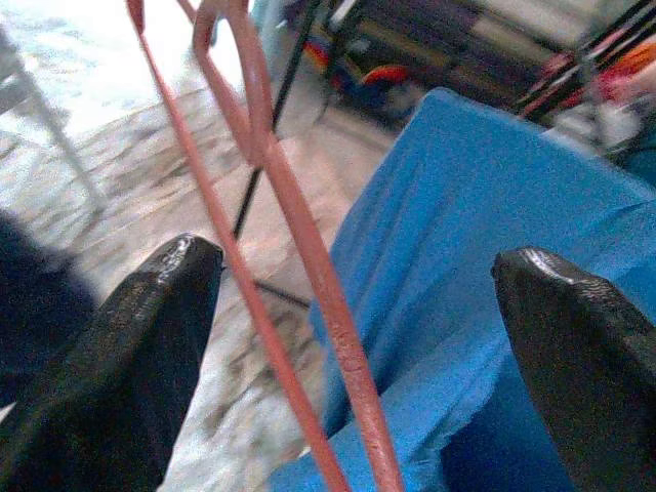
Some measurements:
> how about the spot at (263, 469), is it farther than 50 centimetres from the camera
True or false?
true
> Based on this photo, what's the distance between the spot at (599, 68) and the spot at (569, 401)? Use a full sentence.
The direct distance between the spot at (599, 68) and the spot at (569, 401) works out to 104.5 centimetres.
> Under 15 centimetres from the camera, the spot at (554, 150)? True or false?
false
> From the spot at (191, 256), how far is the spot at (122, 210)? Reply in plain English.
Straight-line distance, the spot at (191, 256) to the spot at (122, 210): 92.3 centimetres.
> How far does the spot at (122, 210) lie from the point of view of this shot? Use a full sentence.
The spot at (122, 210) sits 90.1 centimetres from the camera.
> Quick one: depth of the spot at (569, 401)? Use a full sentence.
As far as I can tell, the spot at (569, 401) is 7.4 centimetres from the camera.
